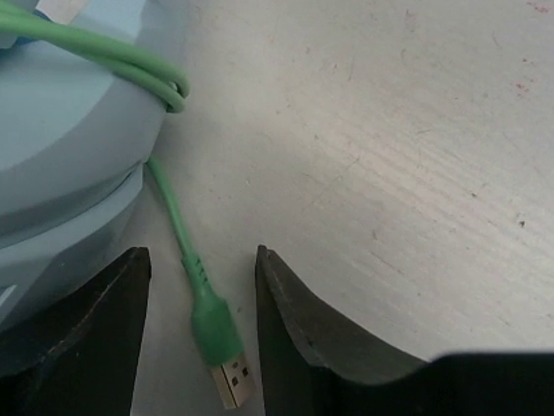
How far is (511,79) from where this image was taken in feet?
0.483

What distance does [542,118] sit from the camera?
14.6 cm

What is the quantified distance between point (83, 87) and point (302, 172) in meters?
0.074

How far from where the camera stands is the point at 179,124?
15.9cm

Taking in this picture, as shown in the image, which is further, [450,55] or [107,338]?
[450,55]

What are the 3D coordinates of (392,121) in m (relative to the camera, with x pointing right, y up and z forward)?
(0.032, 0.024, 0.151)

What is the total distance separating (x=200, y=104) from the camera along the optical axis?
0.158 meters

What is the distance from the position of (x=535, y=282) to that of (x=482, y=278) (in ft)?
0.043

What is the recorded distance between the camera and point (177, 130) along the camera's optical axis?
0.522ft

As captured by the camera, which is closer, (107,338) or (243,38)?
(107,338)

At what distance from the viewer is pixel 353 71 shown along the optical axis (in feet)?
0.501

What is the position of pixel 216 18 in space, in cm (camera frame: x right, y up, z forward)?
(-1.9, 5.8, 15.9)

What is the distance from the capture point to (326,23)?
154 mm

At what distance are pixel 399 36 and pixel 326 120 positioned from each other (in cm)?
3.1

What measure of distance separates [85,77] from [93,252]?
39 millimetres

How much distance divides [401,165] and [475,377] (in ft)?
0.390

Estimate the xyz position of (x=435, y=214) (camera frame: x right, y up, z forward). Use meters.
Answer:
(0.043, -0.002, 0.149)

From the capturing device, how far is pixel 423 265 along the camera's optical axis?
14.9cm

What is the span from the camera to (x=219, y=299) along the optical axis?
0.505 feet

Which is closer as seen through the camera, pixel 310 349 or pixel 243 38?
pixel 310 349
